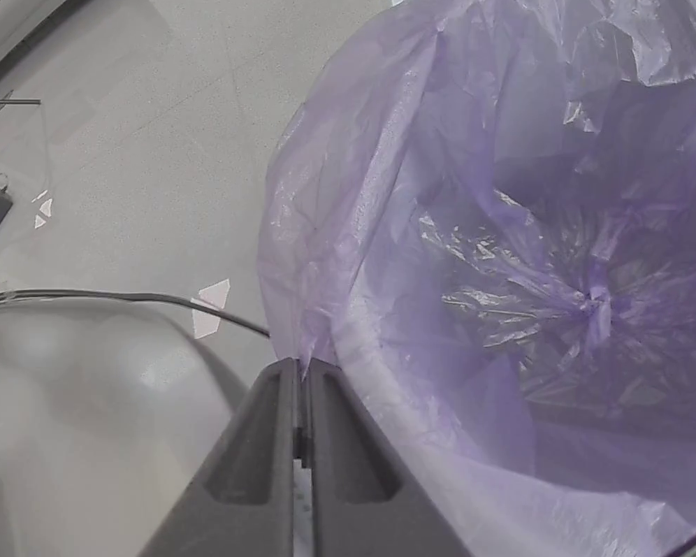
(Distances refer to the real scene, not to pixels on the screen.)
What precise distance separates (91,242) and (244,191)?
0.31 metres

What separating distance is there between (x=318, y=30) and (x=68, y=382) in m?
0.61

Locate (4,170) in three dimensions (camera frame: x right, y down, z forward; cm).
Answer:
(-107.0, -27.0, 78.8)

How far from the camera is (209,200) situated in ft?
1.47

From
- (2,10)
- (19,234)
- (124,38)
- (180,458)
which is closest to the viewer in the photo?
(180,458)

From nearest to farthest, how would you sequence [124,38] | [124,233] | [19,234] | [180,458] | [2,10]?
[180,458] → [124,233] → [19,234] → [124,38] → [2,10]

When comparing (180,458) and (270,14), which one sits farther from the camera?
(270,14)

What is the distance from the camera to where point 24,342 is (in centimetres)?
11.6

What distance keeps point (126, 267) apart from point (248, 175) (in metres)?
0.23

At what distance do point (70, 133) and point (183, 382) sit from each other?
3.096 ft

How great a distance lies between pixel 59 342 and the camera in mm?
122

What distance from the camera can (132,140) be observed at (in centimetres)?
57.6

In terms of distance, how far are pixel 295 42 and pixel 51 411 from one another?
0.61 meters

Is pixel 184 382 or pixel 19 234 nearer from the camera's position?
pixel 184 382

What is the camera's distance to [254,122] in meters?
0.48

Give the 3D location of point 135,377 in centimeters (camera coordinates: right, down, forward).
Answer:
(-7.7, 4.0, 12.3)

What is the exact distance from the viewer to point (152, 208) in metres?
0.49

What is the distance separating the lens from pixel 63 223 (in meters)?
0.56

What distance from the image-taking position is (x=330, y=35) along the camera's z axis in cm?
49.6

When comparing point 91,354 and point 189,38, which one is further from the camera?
point 189,38

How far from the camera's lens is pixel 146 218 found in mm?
485

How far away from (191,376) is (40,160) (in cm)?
100.0

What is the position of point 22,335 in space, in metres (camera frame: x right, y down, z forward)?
(-0.133, 0.033, 0.118)
